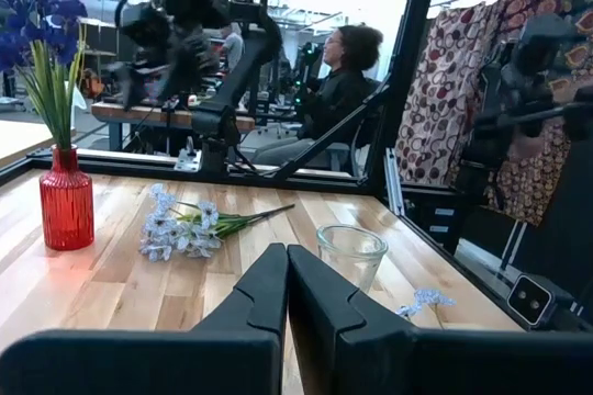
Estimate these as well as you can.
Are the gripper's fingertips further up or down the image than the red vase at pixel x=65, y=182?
down

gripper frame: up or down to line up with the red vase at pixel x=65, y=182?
down

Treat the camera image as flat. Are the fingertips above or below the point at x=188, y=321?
above

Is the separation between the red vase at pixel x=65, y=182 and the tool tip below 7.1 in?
no

